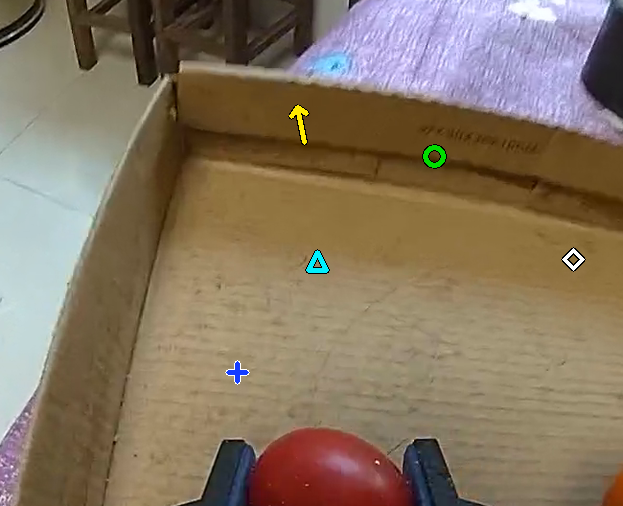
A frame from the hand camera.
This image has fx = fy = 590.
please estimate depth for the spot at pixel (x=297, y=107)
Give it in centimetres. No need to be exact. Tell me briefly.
18 cm.
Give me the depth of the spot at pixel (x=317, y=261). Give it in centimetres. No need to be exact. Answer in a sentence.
I'd say 18 cm.
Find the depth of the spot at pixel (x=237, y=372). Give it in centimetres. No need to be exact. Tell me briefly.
Around 16 cm.
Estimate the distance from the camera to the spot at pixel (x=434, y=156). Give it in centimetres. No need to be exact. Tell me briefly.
20 cm, roughly.
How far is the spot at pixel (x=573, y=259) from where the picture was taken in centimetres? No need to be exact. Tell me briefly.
20 cm from the camera.
